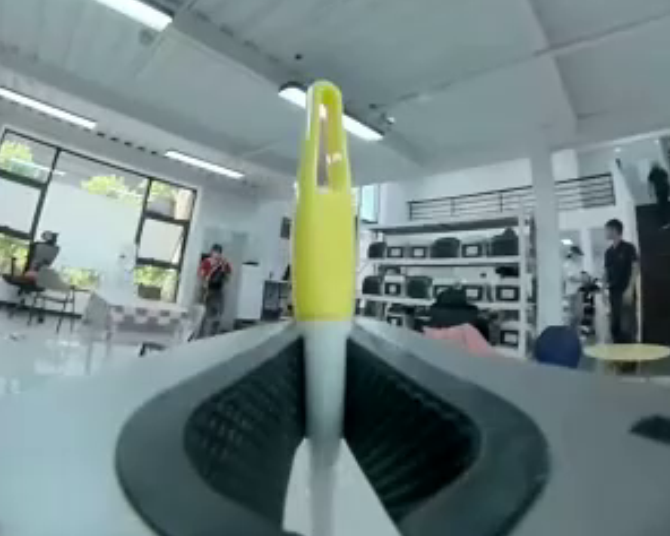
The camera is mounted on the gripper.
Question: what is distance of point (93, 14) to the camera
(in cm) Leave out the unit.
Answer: 184

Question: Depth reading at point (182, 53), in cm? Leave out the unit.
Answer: 237

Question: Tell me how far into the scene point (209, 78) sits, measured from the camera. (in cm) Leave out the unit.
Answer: 277

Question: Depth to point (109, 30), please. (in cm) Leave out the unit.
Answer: 205

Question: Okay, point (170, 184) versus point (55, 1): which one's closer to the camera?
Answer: point (55, 1)

